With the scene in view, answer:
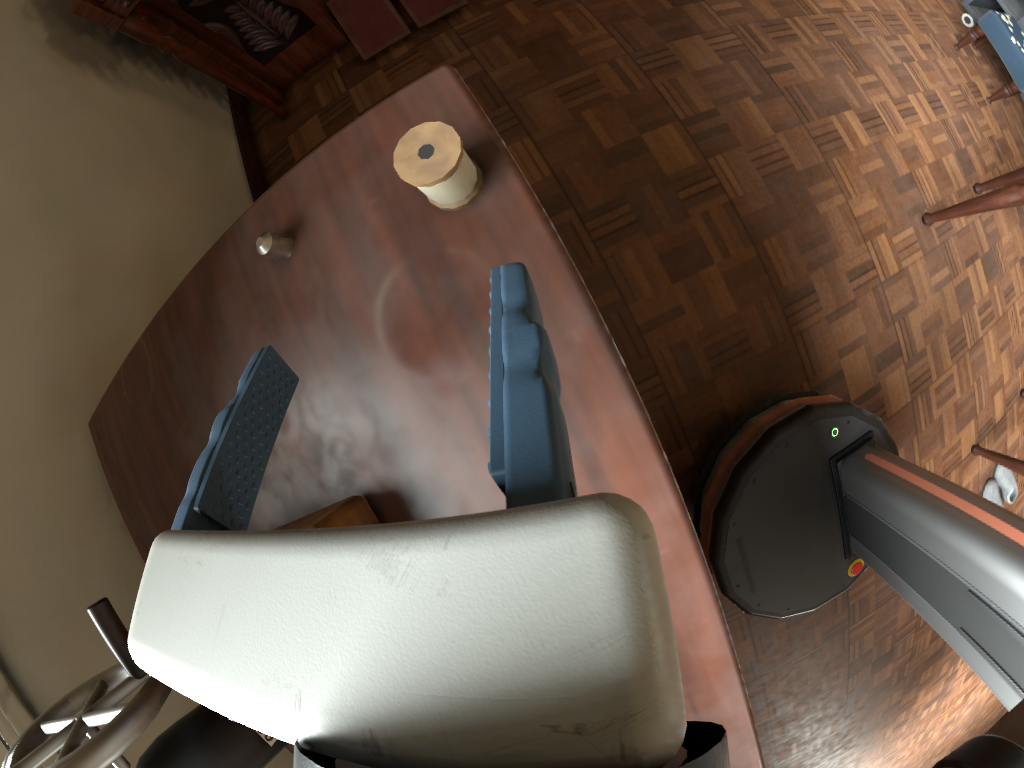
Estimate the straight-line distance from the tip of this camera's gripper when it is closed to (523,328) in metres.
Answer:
0.039

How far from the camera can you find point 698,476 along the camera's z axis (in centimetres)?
87.3

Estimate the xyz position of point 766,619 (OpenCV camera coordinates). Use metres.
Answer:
(0.762, 0.706, 0.885)

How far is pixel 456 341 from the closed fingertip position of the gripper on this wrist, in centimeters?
7.4

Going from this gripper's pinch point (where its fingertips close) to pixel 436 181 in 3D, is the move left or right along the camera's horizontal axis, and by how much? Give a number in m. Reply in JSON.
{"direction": "left", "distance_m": 0.028}

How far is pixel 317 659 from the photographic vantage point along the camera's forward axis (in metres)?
0.046

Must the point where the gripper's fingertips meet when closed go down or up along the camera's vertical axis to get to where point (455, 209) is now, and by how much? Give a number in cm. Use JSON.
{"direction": "up", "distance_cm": 6.0}

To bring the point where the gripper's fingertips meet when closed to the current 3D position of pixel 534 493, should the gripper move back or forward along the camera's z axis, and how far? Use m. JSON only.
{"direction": "back", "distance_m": 0.065}

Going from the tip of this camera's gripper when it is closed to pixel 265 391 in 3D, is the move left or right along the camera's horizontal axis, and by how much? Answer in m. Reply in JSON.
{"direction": "left", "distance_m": 0.092}

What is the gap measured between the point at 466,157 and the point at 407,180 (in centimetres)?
3.1

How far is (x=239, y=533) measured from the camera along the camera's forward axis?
0.070 m

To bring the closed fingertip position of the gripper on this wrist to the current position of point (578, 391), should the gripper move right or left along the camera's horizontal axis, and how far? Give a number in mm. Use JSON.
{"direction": "right", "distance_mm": 37}

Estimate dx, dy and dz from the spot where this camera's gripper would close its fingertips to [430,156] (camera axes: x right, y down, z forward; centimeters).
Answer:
(-3.1, -6.8, 1.8)

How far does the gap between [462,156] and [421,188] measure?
2.6 centimetres

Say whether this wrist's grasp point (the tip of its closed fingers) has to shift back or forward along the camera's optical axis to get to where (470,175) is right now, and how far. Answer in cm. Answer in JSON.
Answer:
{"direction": "forward", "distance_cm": 4.0}

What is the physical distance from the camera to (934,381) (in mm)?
712

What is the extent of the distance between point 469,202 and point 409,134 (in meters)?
0.050

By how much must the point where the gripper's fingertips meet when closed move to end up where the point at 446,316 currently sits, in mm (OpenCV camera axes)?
(-29, -4, 69)

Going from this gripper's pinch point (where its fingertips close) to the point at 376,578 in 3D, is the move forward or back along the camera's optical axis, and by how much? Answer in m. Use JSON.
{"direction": "back", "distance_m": 0.080}

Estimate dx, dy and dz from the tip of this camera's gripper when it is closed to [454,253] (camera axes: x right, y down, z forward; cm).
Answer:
(-2.5, -3.7, 6.4)
